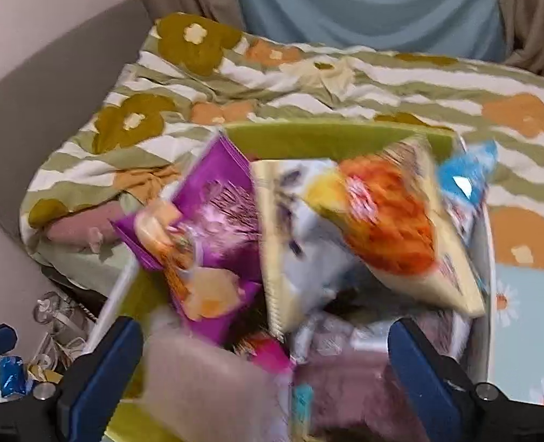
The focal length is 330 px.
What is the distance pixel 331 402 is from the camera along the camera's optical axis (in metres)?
0.132

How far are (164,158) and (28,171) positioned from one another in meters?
0.529

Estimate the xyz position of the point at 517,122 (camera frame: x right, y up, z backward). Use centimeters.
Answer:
(66.3, 27.0, -68.6)

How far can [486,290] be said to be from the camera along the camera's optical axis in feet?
0.551

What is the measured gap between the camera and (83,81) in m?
0.991

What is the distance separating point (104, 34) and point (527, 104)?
4.918ft

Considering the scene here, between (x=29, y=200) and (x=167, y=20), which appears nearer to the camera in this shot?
(x=29, y=200)

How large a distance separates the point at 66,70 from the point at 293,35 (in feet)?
3.205

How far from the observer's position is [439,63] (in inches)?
35.57

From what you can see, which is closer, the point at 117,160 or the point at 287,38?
the point at 117,160

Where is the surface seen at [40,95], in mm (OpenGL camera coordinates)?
(-762, 425, -847)

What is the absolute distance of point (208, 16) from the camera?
1208 mm

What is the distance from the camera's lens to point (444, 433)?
0.067 metres

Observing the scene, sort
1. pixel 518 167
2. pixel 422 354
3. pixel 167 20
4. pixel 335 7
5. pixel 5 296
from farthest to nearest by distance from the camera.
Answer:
pixel 335 7, pixel 167 20, pixel 5 296, pixel 518 167, pixel 422 354

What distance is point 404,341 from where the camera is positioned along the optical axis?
101 millimetres

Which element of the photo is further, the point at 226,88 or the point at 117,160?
the point at 226,88

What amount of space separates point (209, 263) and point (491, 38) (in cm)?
152.3

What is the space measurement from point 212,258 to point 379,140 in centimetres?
20.0

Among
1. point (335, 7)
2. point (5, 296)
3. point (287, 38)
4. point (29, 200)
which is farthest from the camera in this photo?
point (287, 38)

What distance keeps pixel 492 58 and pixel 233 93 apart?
44.77 inches

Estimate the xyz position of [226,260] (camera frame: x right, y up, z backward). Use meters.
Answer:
(-0.028, -0.025, -0.204)

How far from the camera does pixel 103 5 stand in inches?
42.84

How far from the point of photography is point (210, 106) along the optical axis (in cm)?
98.6
